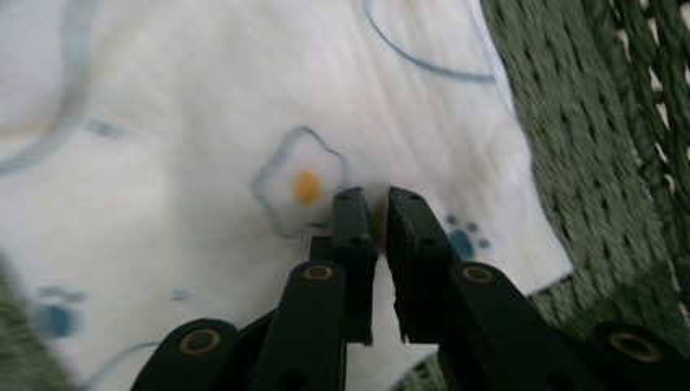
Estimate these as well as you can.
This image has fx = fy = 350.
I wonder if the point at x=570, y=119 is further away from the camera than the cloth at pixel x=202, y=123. Yes.
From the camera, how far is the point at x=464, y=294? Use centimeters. Roughly 6.3 cm.
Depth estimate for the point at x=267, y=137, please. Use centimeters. Roughly 10.3 cm.
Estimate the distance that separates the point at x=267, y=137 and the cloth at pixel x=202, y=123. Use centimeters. Roughly 1.8 cm.
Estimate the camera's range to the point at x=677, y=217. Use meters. Roughly 0.132 m.
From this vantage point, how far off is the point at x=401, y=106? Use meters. Roughly 0.110 m.
